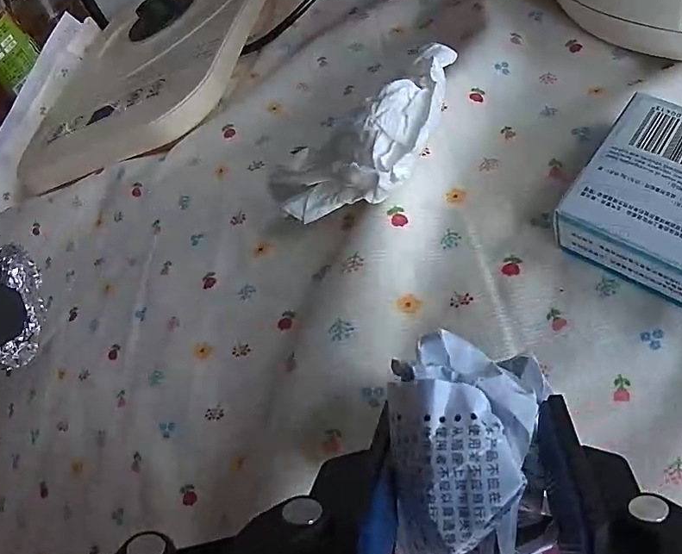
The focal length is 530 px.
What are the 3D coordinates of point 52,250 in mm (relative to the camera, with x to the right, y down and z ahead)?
(-173, -15, 280)

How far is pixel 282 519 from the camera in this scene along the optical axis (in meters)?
0.075

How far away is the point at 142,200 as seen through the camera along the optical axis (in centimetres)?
25.7

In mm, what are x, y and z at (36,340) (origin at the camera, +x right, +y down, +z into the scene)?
(-116, 23, 174)

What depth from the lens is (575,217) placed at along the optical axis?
0.146 meters

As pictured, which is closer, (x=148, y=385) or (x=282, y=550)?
(x=282, y=550)

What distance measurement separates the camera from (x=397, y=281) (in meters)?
0.178

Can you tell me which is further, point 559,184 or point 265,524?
point 559,184

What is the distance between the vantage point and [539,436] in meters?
0.097

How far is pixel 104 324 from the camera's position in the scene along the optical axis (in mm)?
231

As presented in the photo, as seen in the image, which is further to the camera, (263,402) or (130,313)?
(130,313)

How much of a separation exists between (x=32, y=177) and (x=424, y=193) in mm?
259

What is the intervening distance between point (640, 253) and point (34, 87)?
0.454 m

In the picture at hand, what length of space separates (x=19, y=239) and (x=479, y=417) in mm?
308

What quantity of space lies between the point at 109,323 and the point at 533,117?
0.208m

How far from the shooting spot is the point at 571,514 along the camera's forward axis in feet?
0.239

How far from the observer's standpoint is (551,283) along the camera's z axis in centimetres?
16.1
